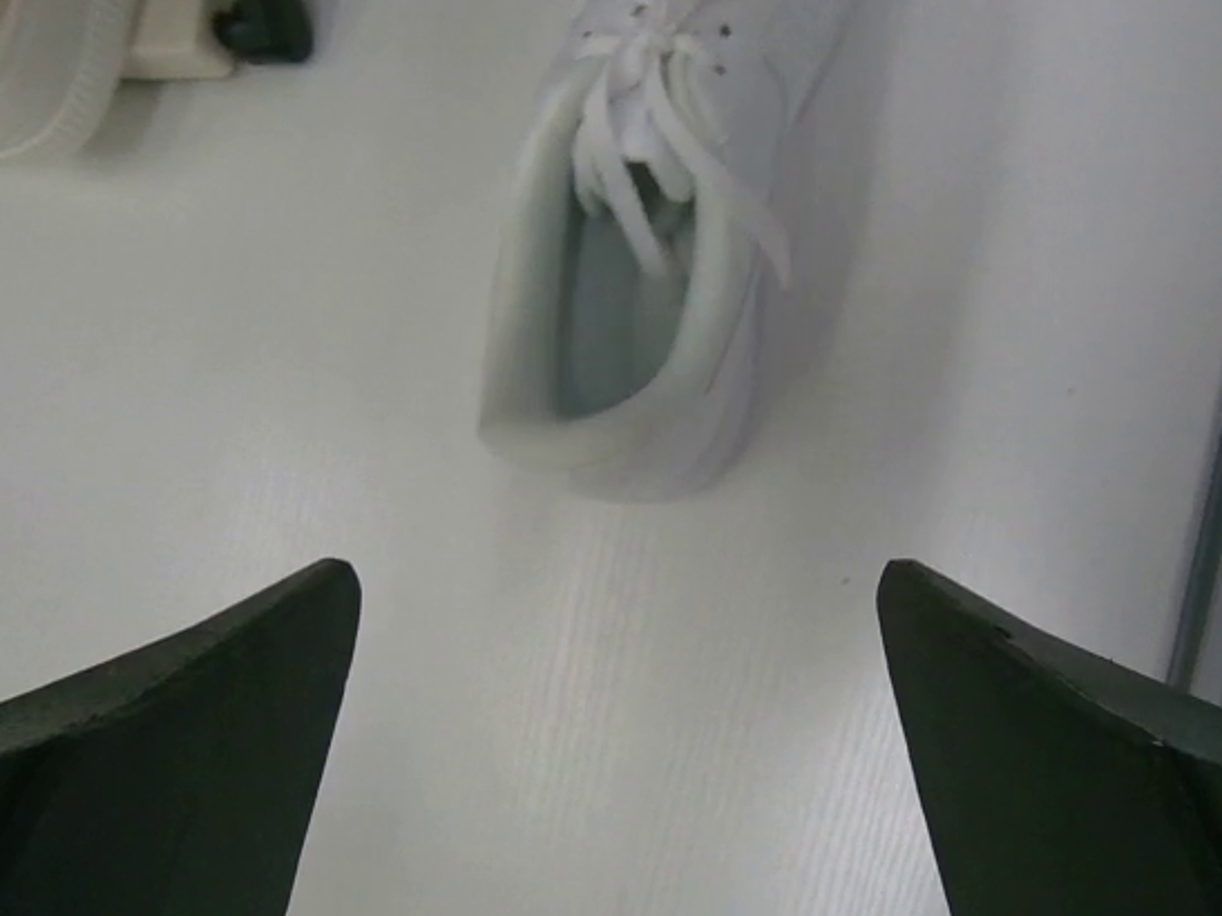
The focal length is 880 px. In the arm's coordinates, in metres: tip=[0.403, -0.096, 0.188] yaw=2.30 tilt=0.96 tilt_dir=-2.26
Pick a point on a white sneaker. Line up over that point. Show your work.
White sneaker: at (642, 229)
Where the gripper would land: (722, 548)
Error right in the image ≈ -0.011 m
Error up in the image ≈ 0.086 m
Image right, in the arm's axes = (cos(yaw), sin(yaw)) = (cos(2.30), sin(2.30)) = (-0.666, 0.746)
Image up, in the arm's axes = (-sin(yaw), cos(yaw)) = (-0.746, -0.666)
Move = error right × image right + error up × image up = -0.011 × (-0.666, 0.746) + 0.086 × (-0.746, -0.666) = (-0.057, -0.065) m
Goal = tip + move = (0.403, -0.096) + (-0.057, -0.065) = (0.346, -0.161) m
Length of the move = √((-0.057)² + (-0.065)²) = 0.086 m
Lined up to begin with (within 0.02 m)? 0.086 ≥ 0.02, so no
